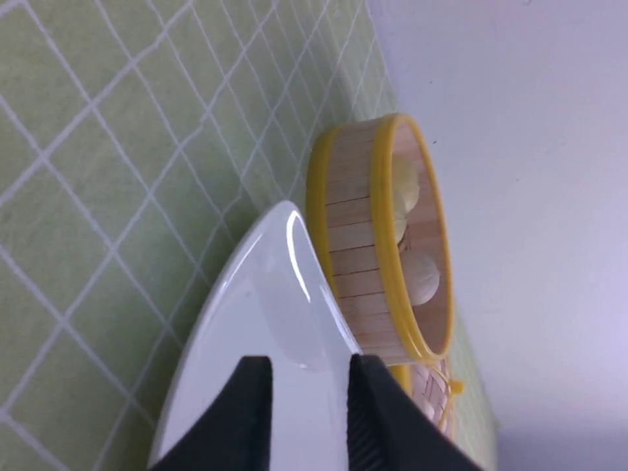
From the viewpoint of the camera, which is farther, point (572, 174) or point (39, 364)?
point (572, 174)

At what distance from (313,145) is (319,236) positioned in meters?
0.077

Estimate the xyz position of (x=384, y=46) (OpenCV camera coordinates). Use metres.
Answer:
(0.087, -0.232, 0.736)

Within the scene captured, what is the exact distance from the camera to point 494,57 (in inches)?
27.85

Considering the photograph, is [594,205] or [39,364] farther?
[594,205]

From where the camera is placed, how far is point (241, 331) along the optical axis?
0.303m

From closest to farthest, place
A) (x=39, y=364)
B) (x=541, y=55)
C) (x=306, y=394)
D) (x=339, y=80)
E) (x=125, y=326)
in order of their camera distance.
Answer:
(x=39, y=364) < (x=125, y=326) < (x=306, y=394) < (x=339, y=80) < (x=541, y=55)

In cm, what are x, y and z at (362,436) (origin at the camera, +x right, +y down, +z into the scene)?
(0.8, 3.5, 10.3)

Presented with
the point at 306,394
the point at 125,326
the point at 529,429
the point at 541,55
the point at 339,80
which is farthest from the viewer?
the point at 529,429

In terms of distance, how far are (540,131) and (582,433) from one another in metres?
0.633

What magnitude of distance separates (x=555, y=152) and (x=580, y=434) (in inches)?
23.68

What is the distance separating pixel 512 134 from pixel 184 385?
2.089 ft

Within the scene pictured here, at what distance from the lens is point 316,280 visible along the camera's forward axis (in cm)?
40.0

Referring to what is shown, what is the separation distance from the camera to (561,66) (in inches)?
27.40

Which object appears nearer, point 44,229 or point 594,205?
point 44,229

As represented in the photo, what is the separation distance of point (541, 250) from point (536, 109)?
223mm

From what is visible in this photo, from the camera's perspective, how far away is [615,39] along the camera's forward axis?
26.26 inches

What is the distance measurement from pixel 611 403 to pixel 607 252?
0.339m

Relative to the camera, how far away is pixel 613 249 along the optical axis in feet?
2.727

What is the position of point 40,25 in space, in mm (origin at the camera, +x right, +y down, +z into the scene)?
(-96, -74, 205)

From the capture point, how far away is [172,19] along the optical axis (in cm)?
29.1

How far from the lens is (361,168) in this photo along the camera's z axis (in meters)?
0.439

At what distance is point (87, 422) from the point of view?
0.649ft
